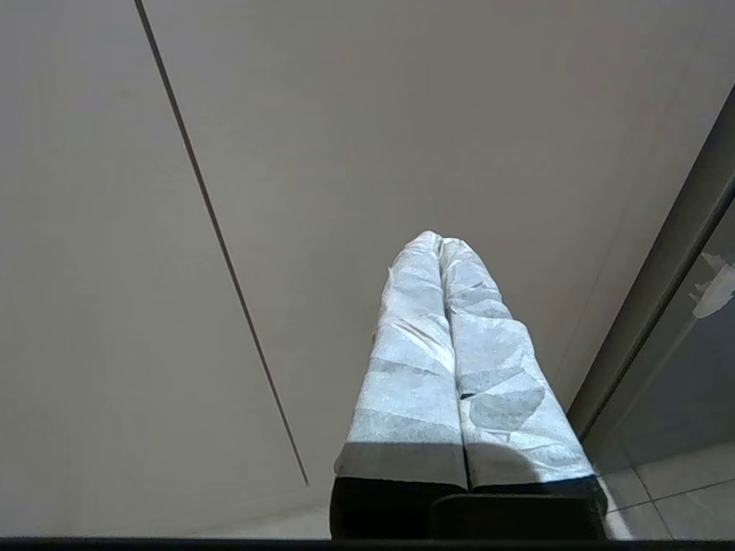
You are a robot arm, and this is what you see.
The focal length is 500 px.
| depth of the plain cabinet doors at (395, 138) | 18 in. |
| d(the plain cabinet doors at (395, 138), the surface at (192, 251)) | 9 in. |
| camera depth of the surface at (641, 176) | 22 in. |
